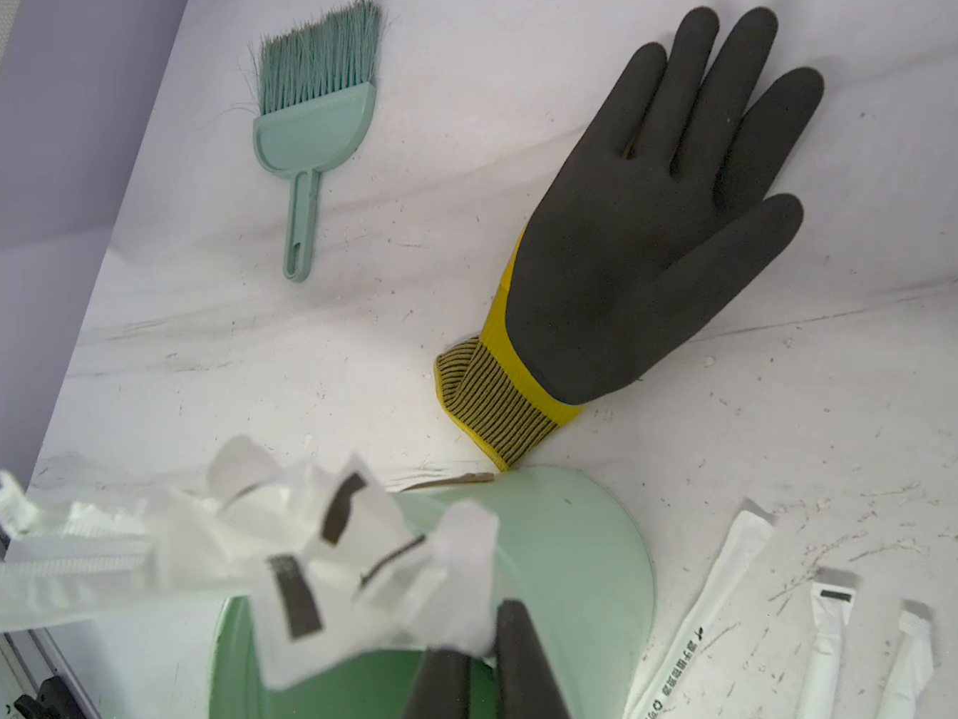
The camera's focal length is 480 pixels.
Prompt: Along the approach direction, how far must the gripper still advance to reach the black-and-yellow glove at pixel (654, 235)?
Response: 16.9 centimetres more.

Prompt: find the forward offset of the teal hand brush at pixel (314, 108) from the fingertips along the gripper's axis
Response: About 34.3 centimetres.

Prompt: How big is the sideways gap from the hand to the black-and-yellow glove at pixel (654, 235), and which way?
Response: About 8.3 centimetres to the right.

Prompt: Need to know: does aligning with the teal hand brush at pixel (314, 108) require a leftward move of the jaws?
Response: Yes.

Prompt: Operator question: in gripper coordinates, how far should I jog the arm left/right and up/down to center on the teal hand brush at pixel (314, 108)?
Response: It's 12.8 centimetres to the left and 8.2 centimetres up in the gripper's frame.

